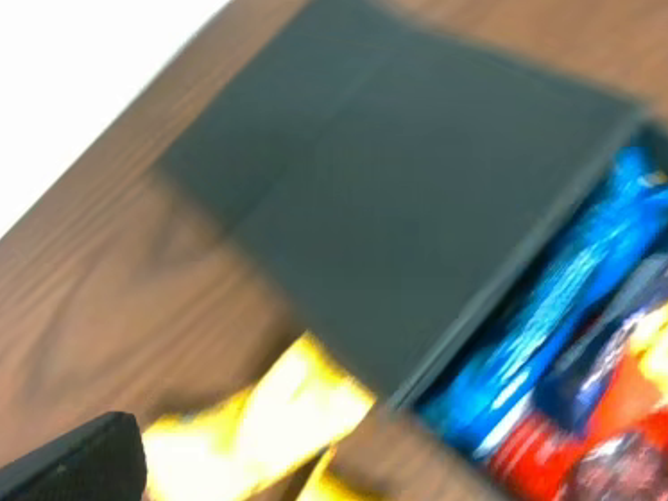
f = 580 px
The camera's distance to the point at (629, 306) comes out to 26.8cm.
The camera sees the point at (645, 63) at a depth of 35.7cm.
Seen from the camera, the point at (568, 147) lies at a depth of 28.7cm.
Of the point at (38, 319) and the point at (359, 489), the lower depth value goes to the point at (359, 489).
